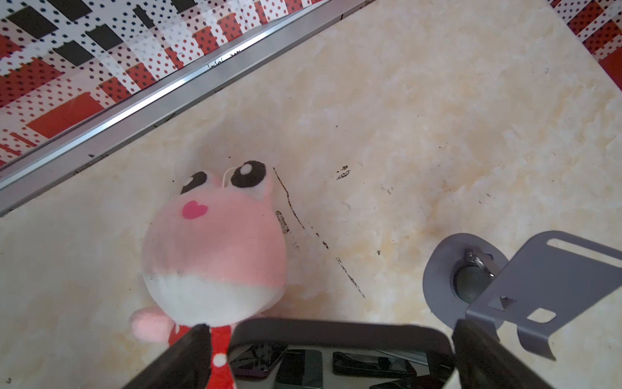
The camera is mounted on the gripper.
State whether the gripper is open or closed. Open
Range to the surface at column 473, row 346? 76 mm
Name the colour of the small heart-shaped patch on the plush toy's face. Bright pink
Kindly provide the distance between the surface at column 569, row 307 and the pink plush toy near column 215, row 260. 220 mm
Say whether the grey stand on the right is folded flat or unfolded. The grey stand is unfolded.
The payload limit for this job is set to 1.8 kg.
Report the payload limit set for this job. The payload limit is 1.8 kg.
